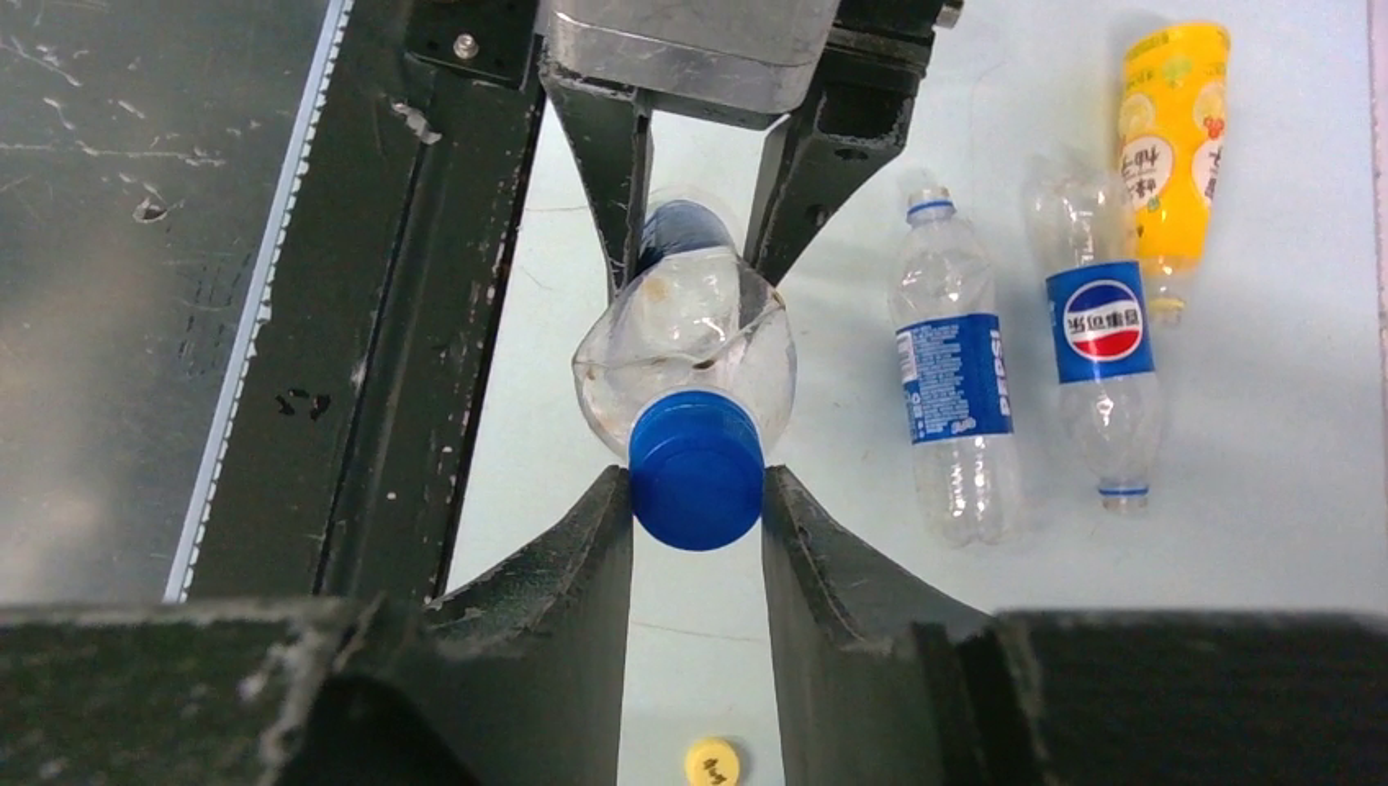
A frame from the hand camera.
Question: To grasp the blue label at (946,347), what opening width is needed (meters)? A rough figure will do.
Answer: ~0.06 m.

Question: which of the blue label at (946,347) and the blue cap at (696,449) does the camera see from farther away
Answer: The blue label.

Question: For a 0.06 m opening, is the blue cap at (696,449) narrow enough? Return a boolean.
Answer: True

Question: What's farther from the viewpoint: the blue-labelled bottle at (686,351) or the Pepsi bottle at (1082,233)?
Answer: The Pepsi bottle.

